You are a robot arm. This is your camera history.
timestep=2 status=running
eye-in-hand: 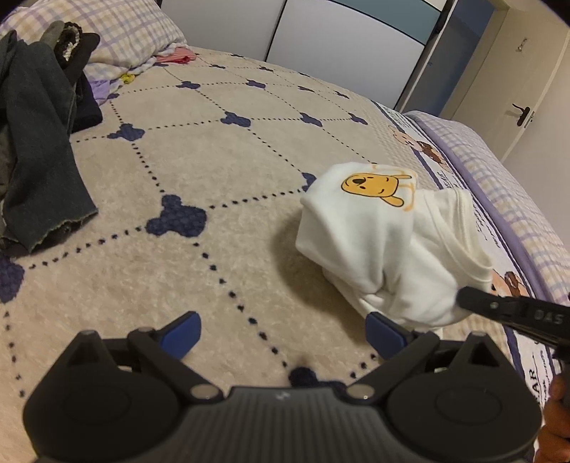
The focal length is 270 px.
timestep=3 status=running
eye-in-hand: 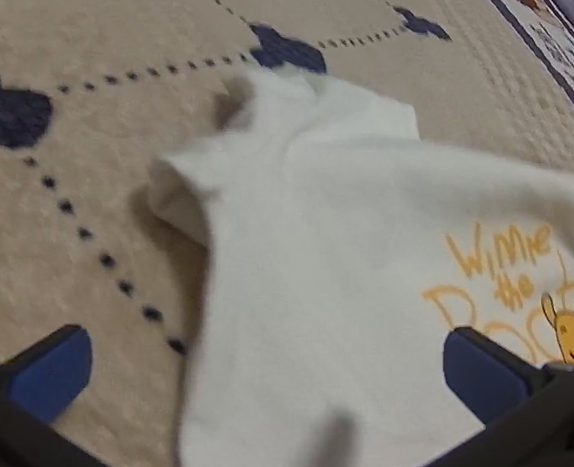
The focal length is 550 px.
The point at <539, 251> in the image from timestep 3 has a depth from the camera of 11 inches.
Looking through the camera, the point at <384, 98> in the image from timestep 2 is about 56 inches away.
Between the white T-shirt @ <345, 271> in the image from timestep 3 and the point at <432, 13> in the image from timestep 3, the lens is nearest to the white T-shirt @ <345, 271> in the image from timestep 3.
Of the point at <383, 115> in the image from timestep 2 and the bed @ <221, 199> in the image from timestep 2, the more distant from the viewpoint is the point at <383, 115> in the image from timestep 2.
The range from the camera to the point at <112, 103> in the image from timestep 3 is 10 inches.
